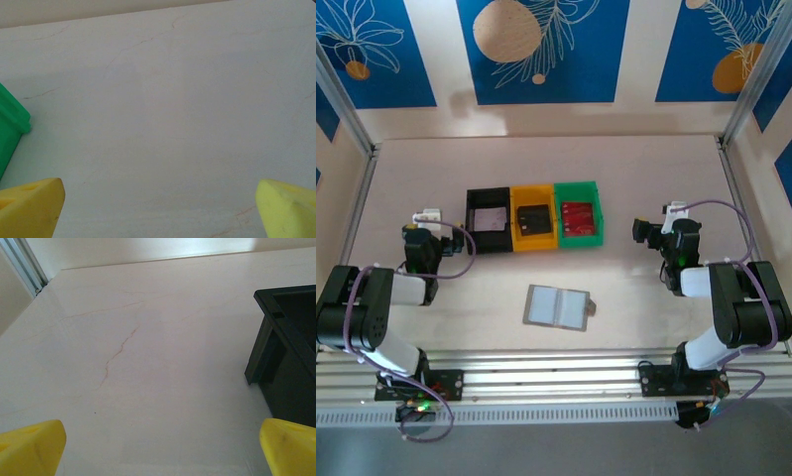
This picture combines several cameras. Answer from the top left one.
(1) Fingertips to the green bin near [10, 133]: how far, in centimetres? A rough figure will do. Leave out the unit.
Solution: 19
